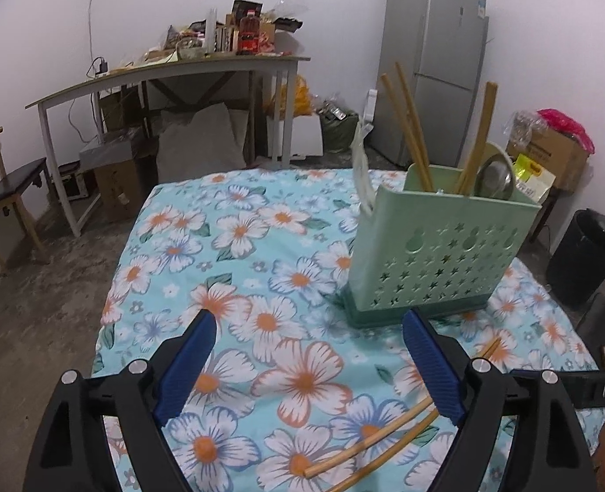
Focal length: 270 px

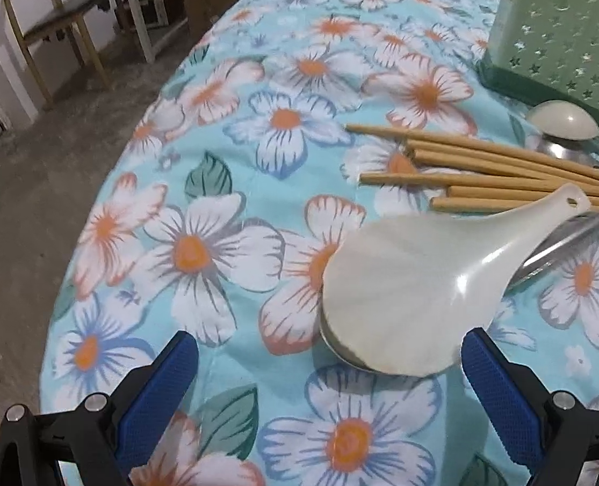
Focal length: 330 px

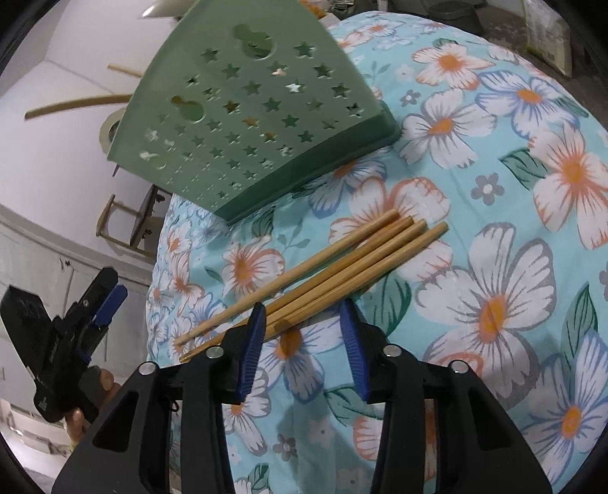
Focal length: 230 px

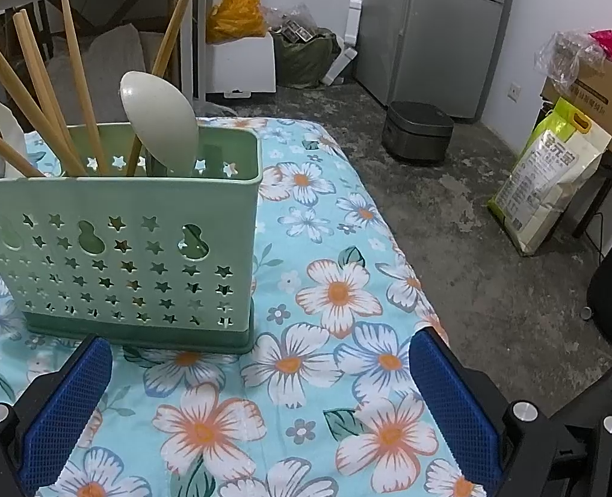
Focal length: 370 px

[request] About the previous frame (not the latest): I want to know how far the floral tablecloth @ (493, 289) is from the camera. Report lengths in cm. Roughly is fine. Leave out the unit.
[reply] 7
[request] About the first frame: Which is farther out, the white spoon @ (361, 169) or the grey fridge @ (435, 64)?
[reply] grey fridge
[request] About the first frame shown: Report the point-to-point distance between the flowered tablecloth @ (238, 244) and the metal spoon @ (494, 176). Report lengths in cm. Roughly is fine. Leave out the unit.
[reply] 28
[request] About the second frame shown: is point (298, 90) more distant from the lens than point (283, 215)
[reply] yes
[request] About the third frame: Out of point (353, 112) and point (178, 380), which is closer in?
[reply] point (178, 380)
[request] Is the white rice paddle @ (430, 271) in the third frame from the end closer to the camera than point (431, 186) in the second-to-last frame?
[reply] no
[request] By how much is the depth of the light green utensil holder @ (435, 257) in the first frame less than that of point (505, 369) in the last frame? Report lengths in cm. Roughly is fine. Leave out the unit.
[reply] 64
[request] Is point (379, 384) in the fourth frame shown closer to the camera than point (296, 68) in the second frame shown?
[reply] no
